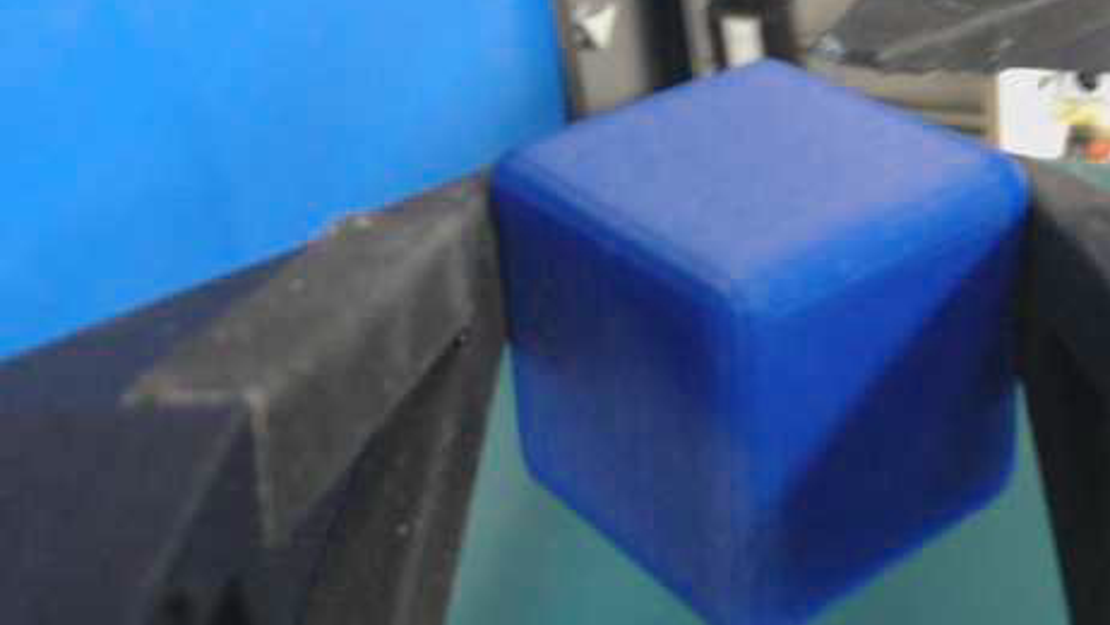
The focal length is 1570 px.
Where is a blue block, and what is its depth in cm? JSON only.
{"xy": [760, 263], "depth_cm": 12.8}
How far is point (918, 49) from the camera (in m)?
0.282
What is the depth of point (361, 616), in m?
0.120
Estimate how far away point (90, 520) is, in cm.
7.9
